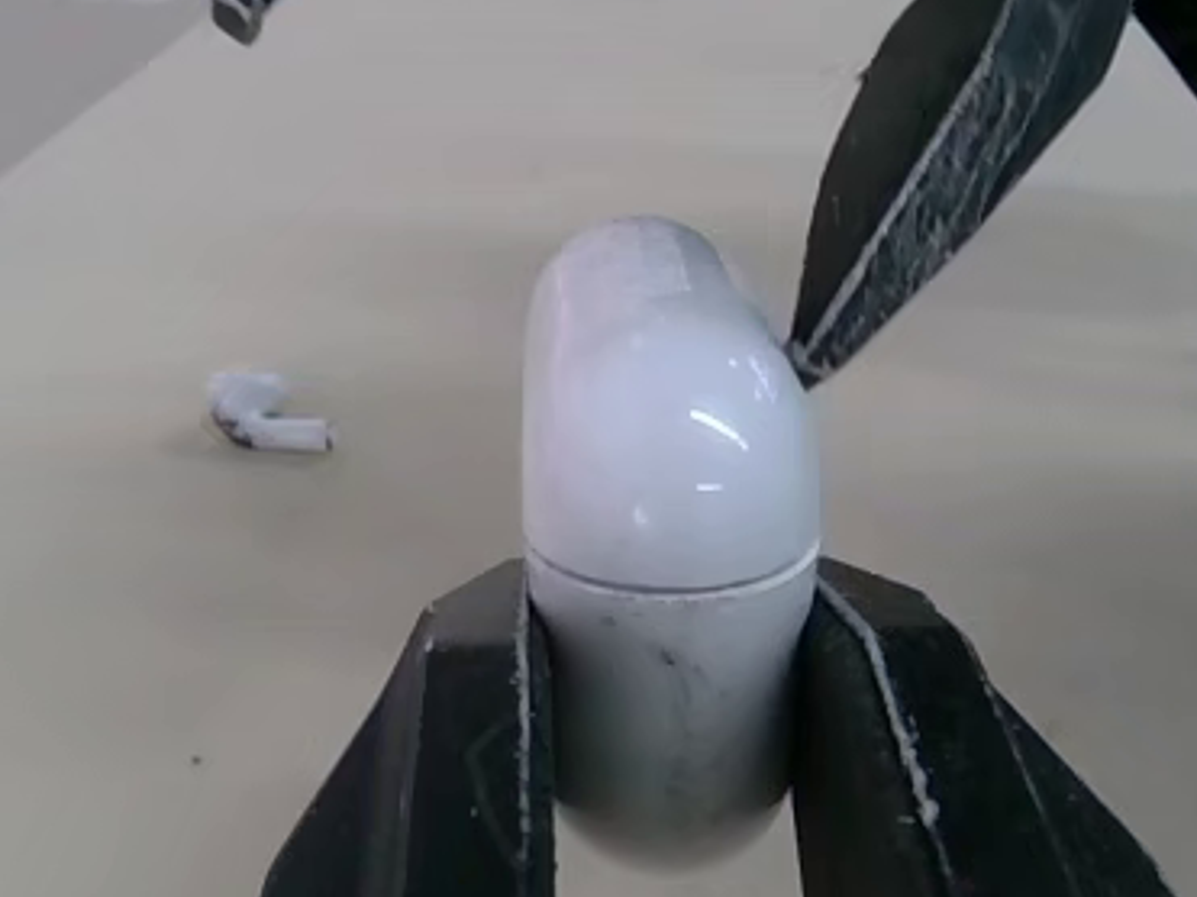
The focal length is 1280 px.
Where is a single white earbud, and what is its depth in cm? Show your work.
Position in the image: (266, 424)
Endpoints: (208, 413), (304, 413)
Apparent span = 304 - 208 = 96 px
Real span ≈ 2.0 cm
Distance = focal length × real span / apparent span = 1280 × 2.0 / 96 = 26.7 cm
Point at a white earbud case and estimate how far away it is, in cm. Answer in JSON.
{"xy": [666, 475], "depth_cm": 7.8}
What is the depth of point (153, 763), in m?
0.188
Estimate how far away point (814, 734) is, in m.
0.081
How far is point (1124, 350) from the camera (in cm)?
31.0
